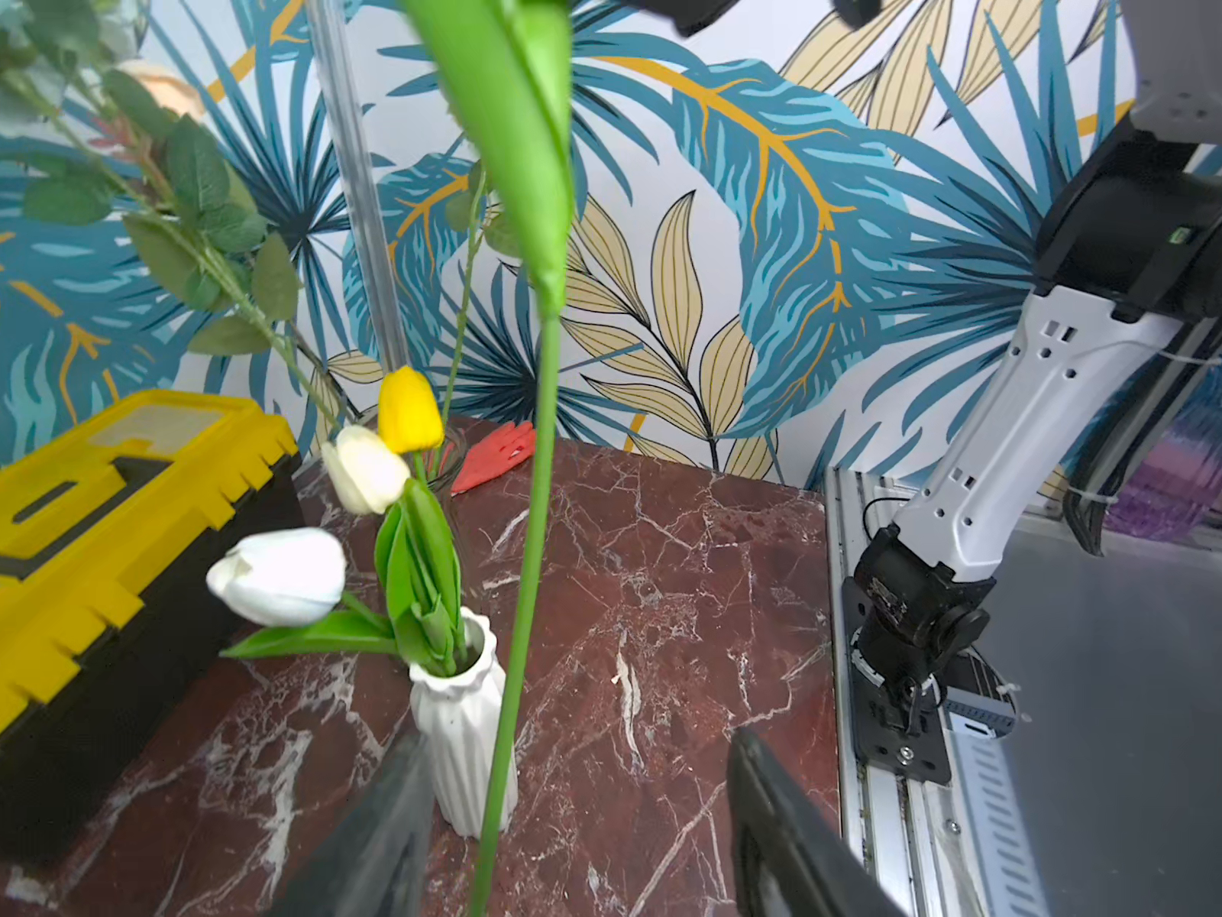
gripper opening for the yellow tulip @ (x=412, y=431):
1.2 inches.
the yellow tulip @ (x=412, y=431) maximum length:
1.7 inches.
